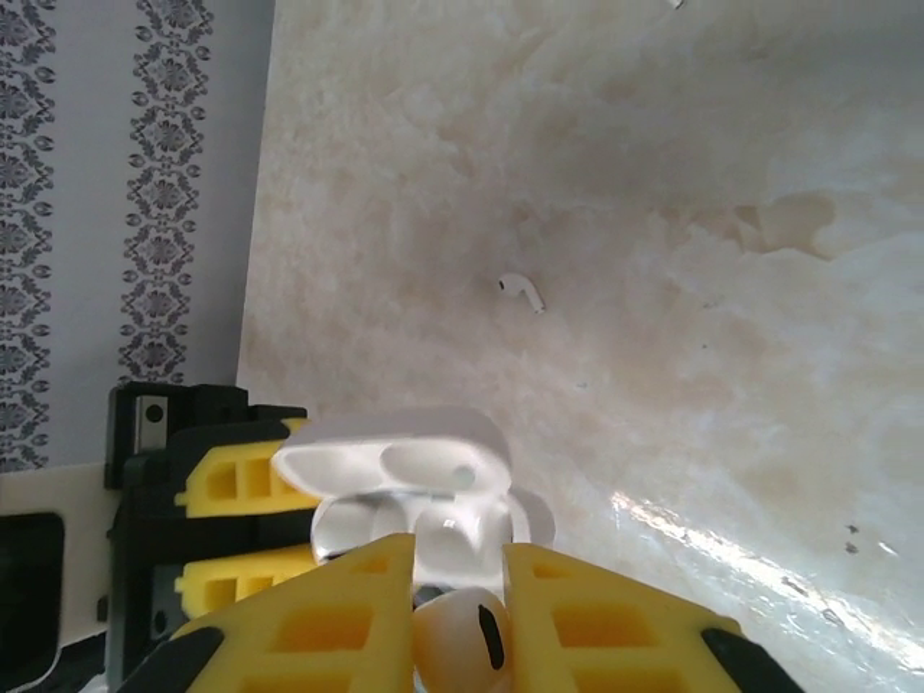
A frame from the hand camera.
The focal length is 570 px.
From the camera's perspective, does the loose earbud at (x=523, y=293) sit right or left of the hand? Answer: Right
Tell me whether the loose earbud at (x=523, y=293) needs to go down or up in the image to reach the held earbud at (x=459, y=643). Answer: Down
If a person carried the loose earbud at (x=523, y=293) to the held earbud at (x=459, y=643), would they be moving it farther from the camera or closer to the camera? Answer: Closer
